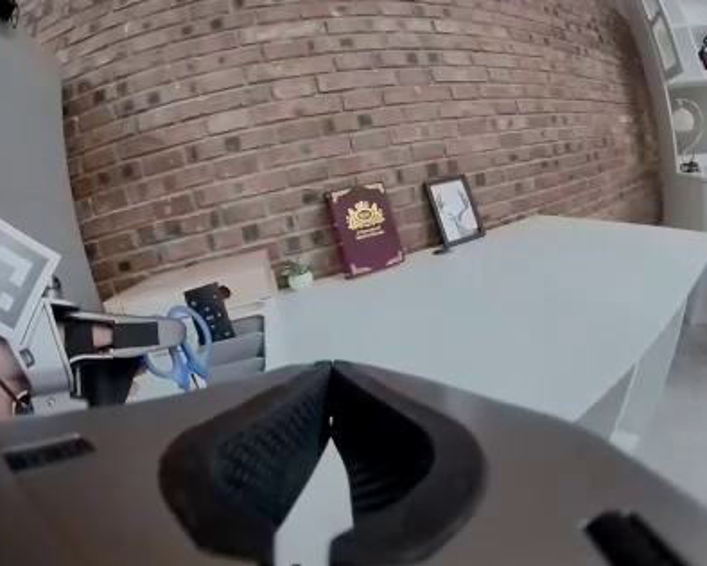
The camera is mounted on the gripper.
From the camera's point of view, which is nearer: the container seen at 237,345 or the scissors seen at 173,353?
The scissors.
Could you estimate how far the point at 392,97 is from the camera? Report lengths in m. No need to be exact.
0.67 m.
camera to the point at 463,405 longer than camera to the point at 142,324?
No.
